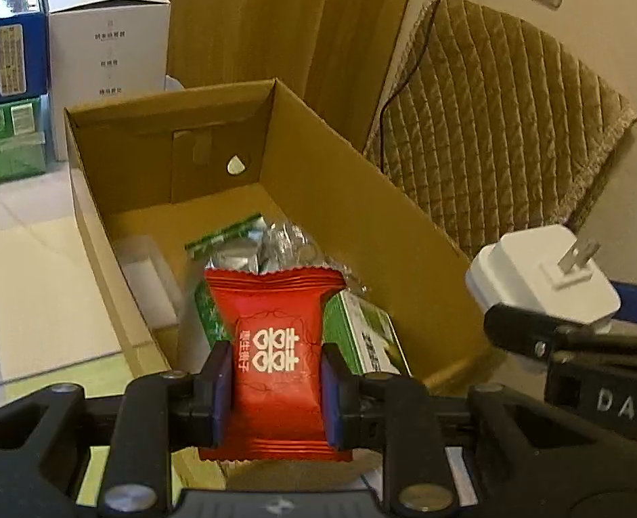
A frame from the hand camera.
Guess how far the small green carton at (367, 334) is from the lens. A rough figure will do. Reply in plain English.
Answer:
I'd estimate 15 inches.
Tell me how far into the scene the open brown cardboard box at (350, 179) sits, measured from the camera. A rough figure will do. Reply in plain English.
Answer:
About 17 inches.
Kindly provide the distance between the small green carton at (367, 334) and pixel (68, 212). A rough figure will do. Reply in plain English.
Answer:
Estimated: 12 inches.
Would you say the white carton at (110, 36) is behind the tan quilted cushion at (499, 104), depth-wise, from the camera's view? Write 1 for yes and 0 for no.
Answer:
0
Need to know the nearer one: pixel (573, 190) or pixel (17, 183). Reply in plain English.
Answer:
Pixel (17, 183) is nearer the lens.
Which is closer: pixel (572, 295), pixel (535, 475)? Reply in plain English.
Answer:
Pixel (535, 475), it seems.
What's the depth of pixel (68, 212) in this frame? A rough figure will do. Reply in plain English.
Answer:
It's 18 inches away.
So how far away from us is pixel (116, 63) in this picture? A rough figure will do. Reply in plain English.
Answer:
I'd say 19 inches.
